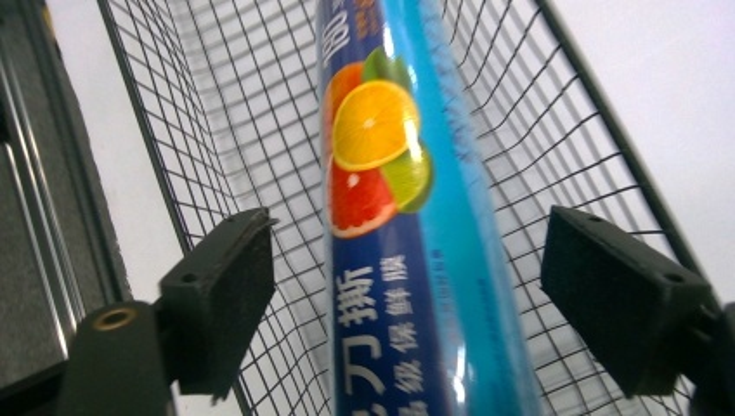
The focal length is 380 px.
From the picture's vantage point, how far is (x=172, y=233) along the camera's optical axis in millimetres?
216

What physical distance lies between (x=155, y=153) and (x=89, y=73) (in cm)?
14.6

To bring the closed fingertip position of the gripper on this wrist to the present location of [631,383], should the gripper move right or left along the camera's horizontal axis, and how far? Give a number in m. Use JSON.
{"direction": "right", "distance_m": 0.041}

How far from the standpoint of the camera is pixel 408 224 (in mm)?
88

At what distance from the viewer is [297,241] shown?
205mm

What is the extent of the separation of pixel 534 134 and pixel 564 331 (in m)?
0.100

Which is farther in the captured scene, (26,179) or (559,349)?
(26,179)

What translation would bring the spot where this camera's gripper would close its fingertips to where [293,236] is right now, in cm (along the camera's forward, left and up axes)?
(9.2, 5.0, -0.8)

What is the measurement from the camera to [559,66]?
197mm

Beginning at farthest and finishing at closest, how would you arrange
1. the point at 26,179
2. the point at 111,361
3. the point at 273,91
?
the point at 26,179
the point at 273,91
the point at 111,361

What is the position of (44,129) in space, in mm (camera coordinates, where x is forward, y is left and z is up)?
(1006, 872, 214)

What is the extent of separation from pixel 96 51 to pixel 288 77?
12.7 cm

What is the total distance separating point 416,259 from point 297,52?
6.87 inches

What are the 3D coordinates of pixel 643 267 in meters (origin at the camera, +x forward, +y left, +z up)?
(0.068, -0.050, -0.011)

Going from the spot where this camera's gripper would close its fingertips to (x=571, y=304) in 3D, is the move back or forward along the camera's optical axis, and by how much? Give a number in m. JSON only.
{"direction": "back", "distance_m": 0.026}

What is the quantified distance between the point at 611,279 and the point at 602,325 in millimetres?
10

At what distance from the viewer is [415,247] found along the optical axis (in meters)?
0.085

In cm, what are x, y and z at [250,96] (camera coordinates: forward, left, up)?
(21.8, 6.8, 6.5)

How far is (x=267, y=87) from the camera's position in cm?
21.7

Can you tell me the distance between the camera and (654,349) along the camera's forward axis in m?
0.066

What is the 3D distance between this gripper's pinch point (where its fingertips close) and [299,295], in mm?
107

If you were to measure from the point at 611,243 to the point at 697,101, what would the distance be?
17.0 cm

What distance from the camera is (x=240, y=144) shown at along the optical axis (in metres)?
0.215

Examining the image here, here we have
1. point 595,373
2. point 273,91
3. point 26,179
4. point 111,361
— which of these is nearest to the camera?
point 111,361

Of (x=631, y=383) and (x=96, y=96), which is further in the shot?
(x=96, y=96)

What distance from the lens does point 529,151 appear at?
19.5 cm

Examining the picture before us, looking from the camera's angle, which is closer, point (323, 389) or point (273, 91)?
point (323, 389)
